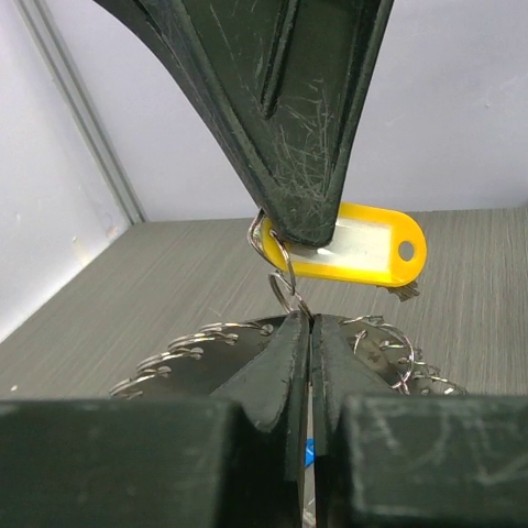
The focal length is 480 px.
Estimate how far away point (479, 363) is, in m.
0.448
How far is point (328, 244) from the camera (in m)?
0.124
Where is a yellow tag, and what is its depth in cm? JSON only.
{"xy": [377, 233], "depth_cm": 13.4}
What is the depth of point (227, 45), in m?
0.115
